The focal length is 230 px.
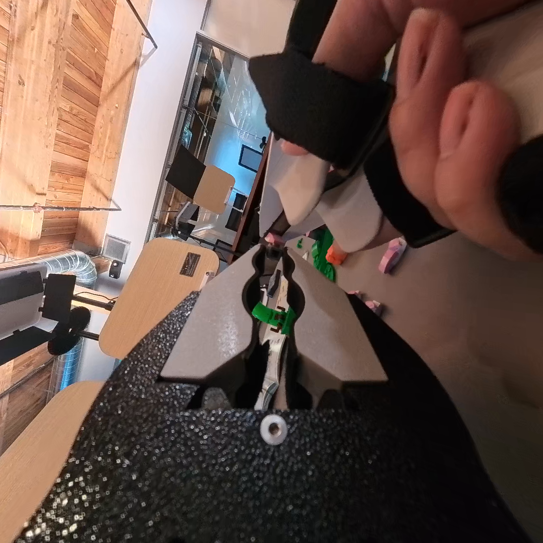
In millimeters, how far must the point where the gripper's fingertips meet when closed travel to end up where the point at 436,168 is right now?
108

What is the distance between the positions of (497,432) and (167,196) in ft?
15.083

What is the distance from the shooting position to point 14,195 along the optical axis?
2.447m

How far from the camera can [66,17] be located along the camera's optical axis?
2.158 m

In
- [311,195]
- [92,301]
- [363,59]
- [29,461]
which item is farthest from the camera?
[92,301]

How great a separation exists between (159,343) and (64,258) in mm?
3468

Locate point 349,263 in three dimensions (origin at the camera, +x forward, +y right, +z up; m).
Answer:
(0.216, 0.074, 0.007)

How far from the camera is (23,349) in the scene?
0.651m

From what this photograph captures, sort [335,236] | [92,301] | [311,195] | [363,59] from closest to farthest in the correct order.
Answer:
[363,59]
[311,195]
[335,236]
[92,301]

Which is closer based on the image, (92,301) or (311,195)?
(311,195)

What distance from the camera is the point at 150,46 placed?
3281 mm

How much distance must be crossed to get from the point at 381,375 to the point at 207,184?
6.058 feet

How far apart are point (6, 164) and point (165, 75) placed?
2.379 m

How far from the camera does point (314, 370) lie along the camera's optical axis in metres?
0.067

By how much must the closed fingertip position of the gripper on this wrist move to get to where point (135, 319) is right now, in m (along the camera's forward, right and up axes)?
(0.447, -0.359, -0.142)

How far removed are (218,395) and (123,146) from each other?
4642 mm

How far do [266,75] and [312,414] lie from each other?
0.315 ft

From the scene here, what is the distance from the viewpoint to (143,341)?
0.242ft

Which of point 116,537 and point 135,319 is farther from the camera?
point 135,319

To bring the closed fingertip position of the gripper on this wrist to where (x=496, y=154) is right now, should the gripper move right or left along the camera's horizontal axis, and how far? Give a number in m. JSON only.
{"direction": "right", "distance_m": 0.040}

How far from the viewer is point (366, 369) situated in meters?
0.066

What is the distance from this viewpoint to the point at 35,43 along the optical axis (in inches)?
84.78

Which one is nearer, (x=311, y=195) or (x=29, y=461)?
(x=311, y=195)

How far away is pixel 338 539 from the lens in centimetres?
3.7

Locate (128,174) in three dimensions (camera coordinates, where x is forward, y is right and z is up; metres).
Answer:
(3.666, -2.305, 1.568)

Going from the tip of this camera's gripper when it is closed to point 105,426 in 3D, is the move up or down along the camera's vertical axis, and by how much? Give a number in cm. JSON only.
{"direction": "down", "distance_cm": 5.1}

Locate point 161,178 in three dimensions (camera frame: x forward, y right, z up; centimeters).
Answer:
(373.1, -179.9, 152.6)
